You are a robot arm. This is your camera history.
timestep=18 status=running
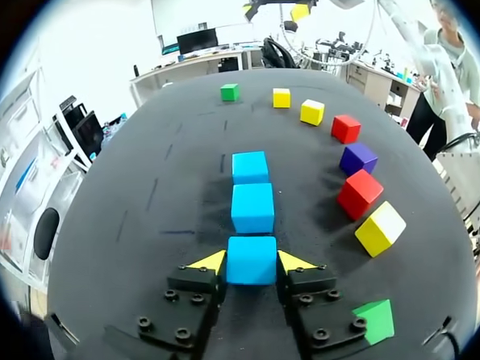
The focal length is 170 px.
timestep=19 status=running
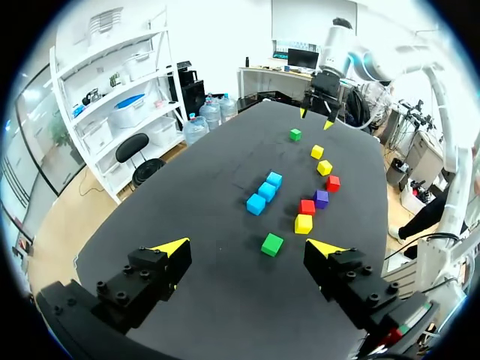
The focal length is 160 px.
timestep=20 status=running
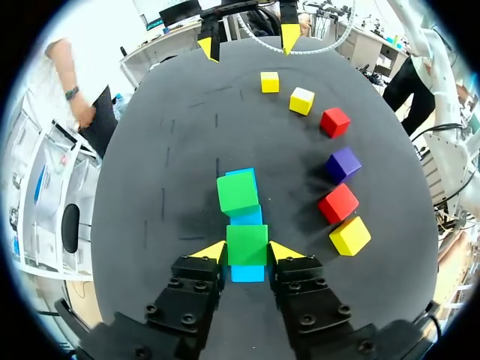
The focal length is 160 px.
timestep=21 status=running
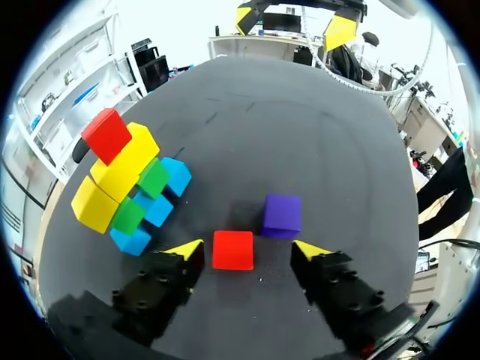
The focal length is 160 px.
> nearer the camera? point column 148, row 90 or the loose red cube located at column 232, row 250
For point column 148, row 90 versus the loose red cube located at column 232, row 250, closer to the camera is the loose red cube located at column 232, row 250.
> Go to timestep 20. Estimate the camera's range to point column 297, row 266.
The depth of point column 297, row 266 is 73mm.
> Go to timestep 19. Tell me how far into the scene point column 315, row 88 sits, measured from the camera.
The z-distance from the camera to point column 315, row 88 is 377mm.
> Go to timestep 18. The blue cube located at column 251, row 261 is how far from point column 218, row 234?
Straight-line distance, point column 218, row 234 to the blue cube located at column 251, row 261: 53mm.
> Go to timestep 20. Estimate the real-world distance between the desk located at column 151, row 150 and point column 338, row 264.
The vector from the desk located at column 151, row 150 to point column 338, row 264 has a length of 327mm.
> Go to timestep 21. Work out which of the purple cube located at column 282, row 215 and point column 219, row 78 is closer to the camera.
Between the purple cube located at column 282, row 215 and point column 219, row 78, the lens is nearest to the purple cube located at column 282, row 215.
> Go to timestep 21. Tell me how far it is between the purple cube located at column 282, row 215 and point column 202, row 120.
The purple cube located at column 282, row 215 and point column 202, row 120 are 206mm apart.
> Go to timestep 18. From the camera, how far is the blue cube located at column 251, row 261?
The blue cube located at column 251, row 261 has a depth from the camera of 93mm.
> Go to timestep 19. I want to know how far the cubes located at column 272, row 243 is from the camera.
The cubes located at column 272, row 243 appears at a camera distance of 271mm.
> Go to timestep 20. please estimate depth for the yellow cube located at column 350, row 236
The range from the camera to the yellow cube located at column 350, row 236 is 125mm.
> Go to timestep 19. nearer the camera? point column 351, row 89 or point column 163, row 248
From the camera's viewpoint, the closer of point column 351, row 89 and point column 163, row 248 is point column 163, row 248.
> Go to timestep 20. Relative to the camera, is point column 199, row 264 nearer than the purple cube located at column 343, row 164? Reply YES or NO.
YES
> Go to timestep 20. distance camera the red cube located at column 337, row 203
In camera coordinates, the red cube located at column 337, row 203 has a depth of 140mm.
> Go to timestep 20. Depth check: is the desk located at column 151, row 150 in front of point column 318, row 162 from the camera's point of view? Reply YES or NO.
NO
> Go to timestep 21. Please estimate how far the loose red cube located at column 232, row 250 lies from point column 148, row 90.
Measured point to point, the loose red cube located at column 232, row 250 and point column 148, row 90 are 1805mm apart.
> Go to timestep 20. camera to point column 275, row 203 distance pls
The z-distance from the camera to point column 275, row 203 is 179mm.
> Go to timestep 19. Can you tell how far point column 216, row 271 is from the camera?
The estimated depth of point column 216, row 271 from the camera is 260mm.
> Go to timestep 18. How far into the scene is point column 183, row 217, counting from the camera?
From the lens, point column 183, row 217 is about 156mm away.
